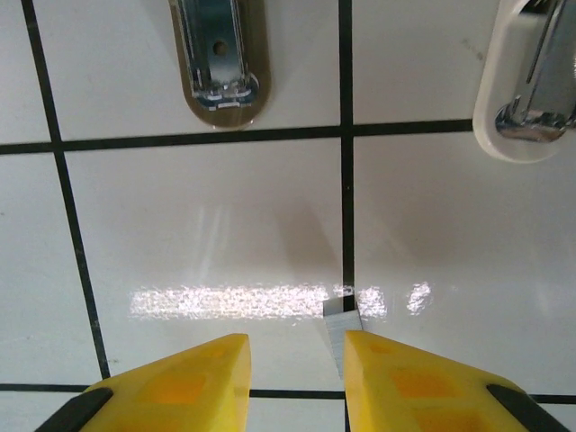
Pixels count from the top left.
Q1. Which is closer to the manipulator's fingertips, the staple strip near (343, 315) or the stapler near (216, 62)?
A1. the staple strip

